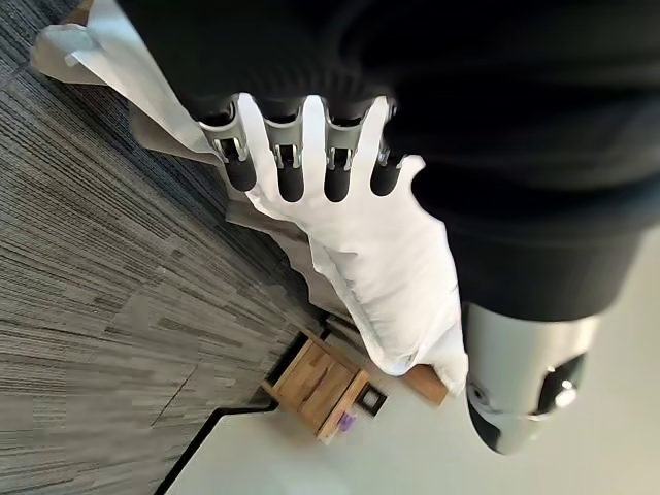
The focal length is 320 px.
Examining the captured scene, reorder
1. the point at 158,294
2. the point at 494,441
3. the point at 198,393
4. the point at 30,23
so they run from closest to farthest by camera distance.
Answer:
the point at 494,441 < the point at 30,23 < the point at 158,294 < the point at 198,393

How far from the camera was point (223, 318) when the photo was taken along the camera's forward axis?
42.16 inches

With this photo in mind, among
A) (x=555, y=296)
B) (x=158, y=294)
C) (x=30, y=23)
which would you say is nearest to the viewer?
(x=555, y=296)

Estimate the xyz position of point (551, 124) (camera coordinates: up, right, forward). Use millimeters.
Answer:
(22, 34, 51)

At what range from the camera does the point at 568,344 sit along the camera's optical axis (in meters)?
0.089

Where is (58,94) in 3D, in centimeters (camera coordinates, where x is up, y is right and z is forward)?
(28.0, -45.4, 52.3)

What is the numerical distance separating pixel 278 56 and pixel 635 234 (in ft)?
0.252

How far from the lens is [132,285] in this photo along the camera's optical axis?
78.2 cm

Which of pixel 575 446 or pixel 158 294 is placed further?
pixel 575 446

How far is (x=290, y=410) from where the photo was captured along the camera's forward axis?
138.9cm

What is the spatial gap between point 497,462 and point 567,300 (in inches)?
65.93

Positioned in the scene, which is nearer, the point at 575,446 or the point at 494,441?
the point at 494,441

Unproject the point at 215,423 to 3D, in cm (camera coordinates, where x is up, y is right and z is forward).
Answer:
(-63.4, -49.2, 130.4)

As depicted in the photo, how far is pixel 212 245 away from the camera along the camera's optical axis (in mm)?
908

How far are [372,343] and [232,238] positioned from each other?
0.505 metres

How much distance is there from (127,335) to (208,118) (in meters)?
0.915

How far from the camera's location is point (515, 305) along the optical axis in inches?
3.27

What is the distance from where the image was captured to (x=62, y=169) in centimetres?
57.4

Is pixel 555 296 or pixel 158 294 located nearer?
pixel 555 296

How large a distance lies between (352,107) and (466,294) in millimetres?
74

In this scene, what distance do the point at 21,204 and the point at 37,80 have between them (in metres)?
0.206

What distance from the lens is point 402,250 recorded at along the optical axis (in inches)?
20.47

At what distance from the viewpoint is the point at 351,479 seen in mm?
1455
